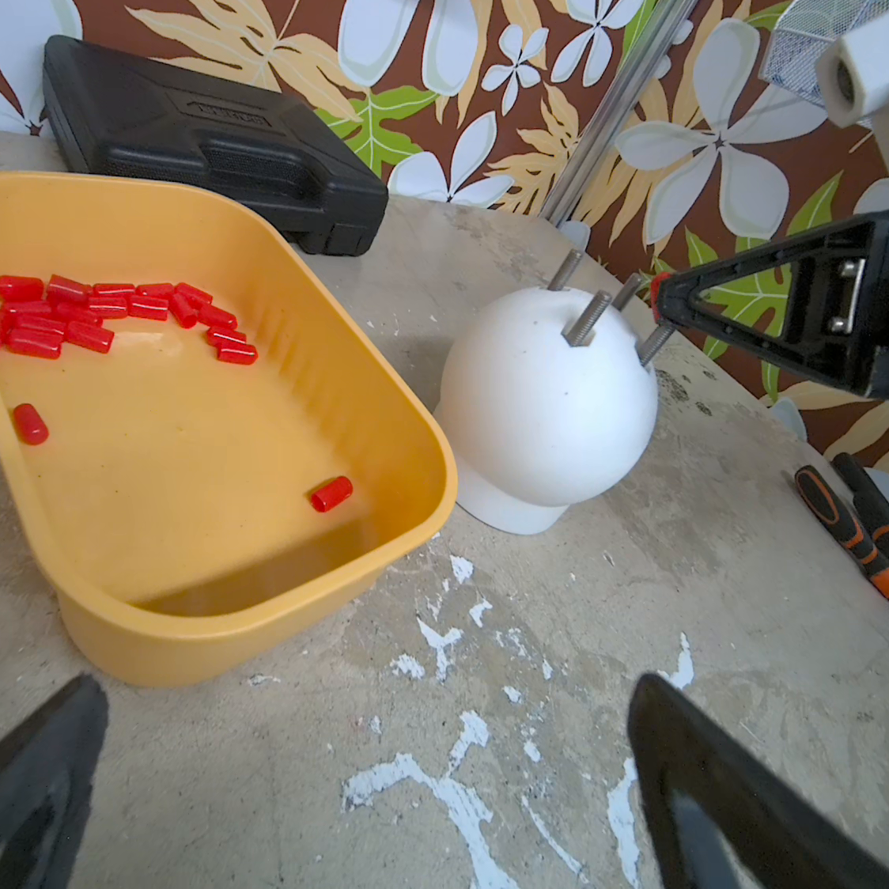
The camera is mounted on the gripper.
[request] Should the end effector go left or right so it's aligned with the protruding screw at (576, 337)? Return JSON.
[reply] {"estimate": "right"}
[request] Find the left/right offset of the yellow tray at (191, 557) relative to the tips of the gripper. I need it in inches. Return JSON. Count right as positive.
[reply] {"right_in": -3.0}
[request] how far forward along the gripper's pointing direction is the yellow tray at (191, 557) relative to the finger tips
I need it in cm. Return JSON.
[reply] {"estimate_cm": 11.2}
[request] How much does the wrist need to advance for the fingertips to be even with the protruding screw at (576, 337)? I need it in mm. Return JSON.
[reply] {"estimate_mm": 184}
